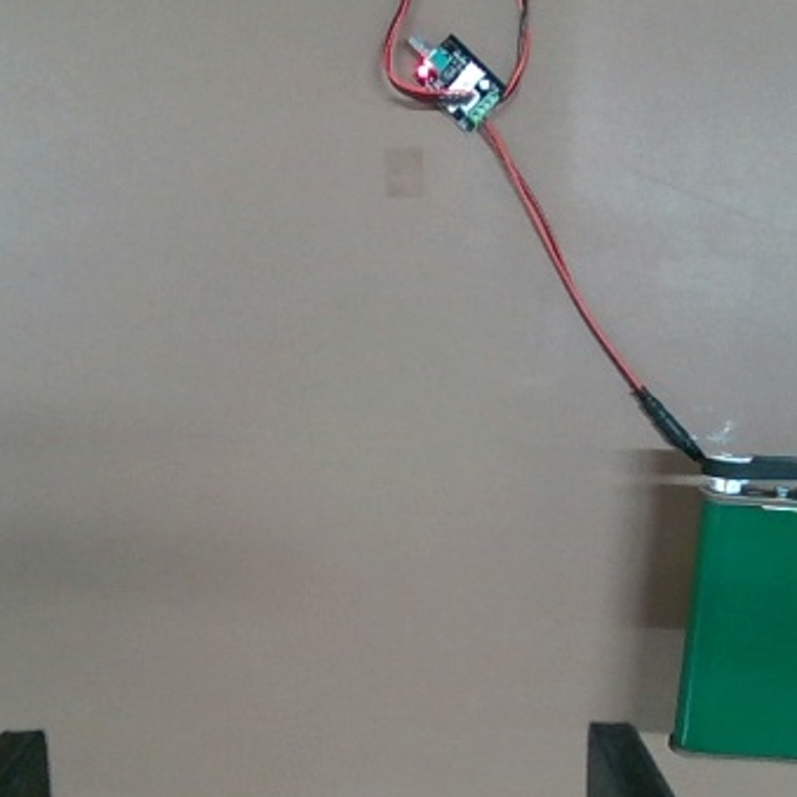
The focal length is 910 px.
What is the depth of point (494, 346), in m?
0.572
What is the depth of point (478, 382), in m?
0.574
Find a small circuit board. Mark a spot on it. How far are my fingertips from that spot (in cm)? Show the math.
Where the fingertips would meet: at (324, 747), depth ≈ 16.4 cm
Small circuit board: at (450, 69), depth ≈ 54.5 cm
Ahead = object depth - fingertip depth = 54.5 - 16.4 = 38.1 cm
Right of the fingertips ≈ 5.2 cm
Down from the fingertips ≈ -26.2 cm
Total distance = √(ahead² + right² + down²) = √(38.1² + 5.2² + (-26.2)²) = 46.5 cm
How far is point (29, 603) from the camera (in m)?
0.585
